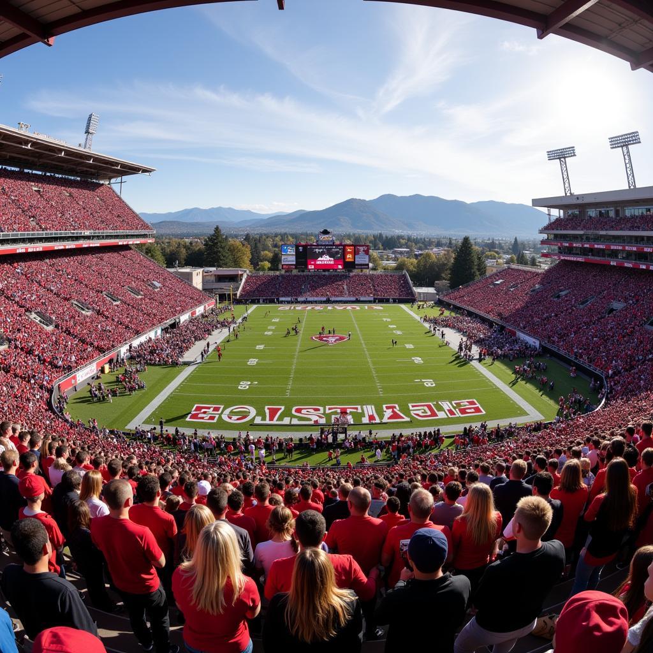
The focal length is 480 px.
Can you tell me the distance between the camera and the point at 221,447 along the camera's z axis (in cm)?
2156

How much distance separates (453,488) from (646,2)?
5.56 metres

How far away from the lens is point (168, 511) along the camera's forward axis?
6.17 metres

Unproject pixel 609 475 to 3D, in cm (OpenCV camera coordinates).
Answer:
(286, 150, 486)

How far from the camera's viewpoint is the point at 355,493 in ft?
15.3

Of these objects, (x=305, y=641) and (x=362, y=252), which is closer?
(x=305, y=641)

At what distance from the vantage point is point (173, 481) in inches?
381

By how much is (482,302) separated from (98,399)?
43.4 meters

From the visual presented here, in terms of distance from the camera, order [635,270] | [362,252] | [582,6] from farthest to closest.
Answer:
[362,252] → [635,270] → [582,6]

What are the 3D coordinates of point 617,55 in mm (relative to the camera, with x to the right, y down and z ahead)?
(3731, -3477, 6176)

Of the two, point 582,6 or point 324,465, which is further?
point 324,465

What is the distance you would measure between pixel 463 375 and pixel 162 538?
2961cm

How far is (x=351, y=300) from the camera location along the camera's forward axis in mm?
69000

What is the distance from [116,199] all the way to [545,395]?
2119 inches

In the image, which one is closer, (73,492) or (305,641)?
(305,641)

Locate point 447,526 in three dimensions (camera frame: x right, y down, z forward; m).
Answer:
(1.38, 2.28, 5.49)

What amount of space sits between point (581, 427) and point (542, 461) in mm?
11123

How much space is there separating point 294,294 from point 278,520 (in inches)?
2589

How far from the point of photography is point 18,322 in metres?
28.3

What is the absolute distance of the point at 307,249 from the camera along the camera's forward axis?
70750 mm

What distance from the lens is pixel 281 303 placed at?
222ft

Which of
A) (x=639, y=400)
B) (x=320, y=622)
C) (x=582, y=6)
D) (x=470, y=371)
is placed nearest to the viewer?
(x=320, y=622)

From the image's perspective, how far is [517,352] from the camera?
37.4m
